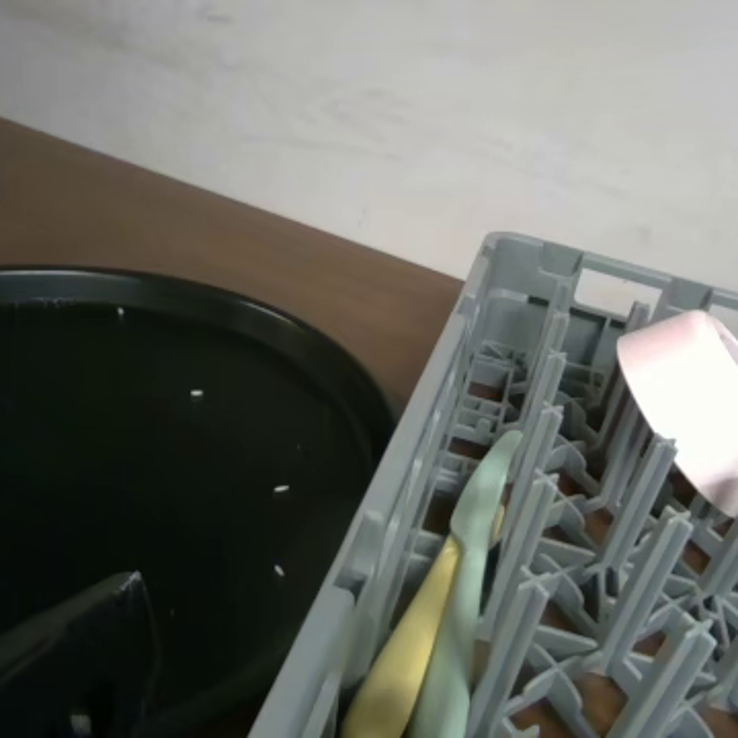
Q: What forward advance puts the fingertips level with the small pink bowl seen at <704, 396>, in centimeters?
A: 22.3 cm
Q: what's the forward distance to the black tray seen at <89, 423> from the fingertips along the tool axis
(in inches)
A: 9.4 in
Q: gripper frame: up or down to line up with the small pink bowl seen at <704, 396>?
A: down
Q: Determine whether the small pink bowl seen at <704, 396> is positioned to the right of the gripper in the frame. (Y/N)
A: Y
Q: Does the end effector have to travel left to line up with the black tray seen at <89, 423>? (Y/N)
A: Y
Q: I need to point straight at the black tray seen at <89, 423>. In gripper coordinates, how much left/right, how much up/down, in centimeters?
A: left by 20.3 cm / down by 10.5 cm
